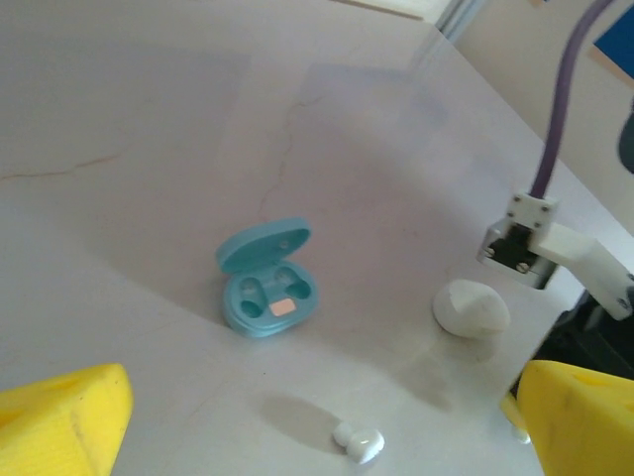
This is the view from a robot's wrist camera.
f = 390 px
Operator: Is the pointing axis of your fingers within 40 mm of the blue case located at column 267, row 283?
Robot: no
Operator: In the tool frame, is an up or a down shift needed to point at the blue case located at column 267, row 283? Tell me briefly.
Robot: The gripper should go down.
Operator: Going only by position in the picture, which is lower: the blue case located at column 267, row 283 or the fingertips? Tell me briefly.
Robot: In the picture, the fingertips appear lower than the blue case located at column 267, row 283.
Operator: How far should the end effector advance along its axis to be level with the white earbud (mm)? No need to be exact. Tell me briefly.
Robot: Close to 68 mm.
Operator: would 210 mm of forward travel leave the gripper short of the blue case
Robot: no
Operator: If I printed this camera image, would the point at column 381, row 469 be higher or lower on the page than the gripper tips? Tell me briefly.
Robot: The point at column 381, row 469 is lower in the camera image.
